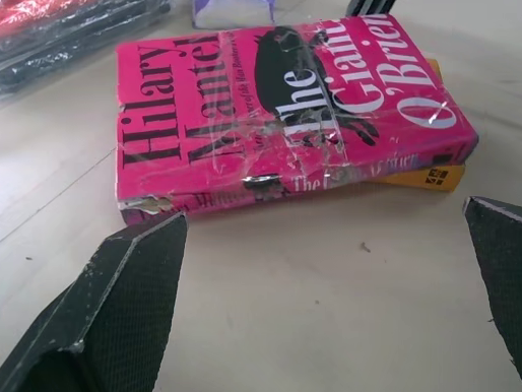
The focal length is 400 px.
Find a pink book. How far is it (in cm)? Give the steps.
Position in the image: (252, 115)
Edge pixels: (118, 134), (442, 86)
Apparent span = √((442 - 118)² + (134 - 86)²) = 328 px
Actual span ≈ 18.9 cm
Depth = focal length · actual span / apparent span = 400 · 18.9 / 328 = 23.0 cm
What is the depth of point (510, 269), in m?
0.080
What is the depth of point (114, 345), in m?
0.062
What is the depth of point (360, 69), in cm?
24.8
